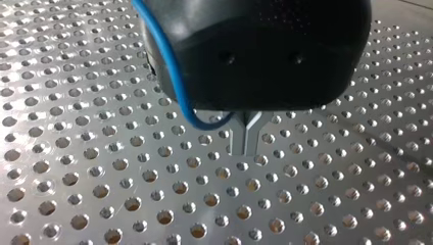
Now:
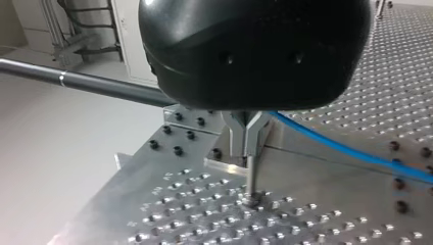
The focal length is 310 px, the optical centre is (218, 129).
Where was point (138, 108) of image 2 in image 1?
out of view
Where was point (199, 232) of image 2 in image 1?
out of view
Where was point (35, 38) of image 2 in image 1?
out of view
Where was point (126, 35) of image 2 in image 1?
out of view
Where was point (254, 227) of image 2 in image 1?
out of view
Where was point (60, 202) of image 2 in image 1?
out of view
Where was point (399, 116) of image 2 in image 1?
out of view
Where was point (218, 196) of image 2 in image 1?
out of view
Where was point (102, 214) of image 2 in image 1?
out of view
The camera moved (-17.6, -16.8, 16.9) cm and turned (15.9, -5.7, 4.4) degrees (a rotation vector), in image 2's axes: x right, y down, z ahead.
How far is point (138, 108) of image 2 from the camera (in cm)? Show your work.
Same point in image 1: out of view, so can't triangulate
Estimated depth ≈ 173.0 cm
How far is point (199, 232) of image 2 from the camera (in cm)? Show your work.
Same point in image 1: out of view, so can't triangulate
Estimated depth ≈ 24.8 cm
